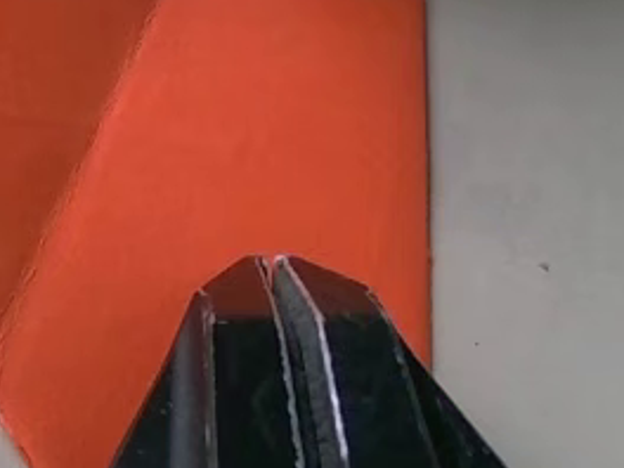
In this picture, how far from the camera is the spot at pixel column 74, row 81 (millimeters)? 115
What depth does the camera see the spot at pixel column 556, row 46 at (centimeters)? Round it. 15
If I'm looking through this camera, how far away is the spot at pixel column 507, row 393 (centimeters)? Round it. 11
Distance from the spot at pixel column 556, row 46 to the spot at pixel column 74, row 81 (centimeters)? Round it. 8
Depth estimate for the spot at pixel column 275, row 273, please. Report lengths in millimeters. 96
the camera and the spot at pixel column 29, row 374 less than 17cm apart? yes
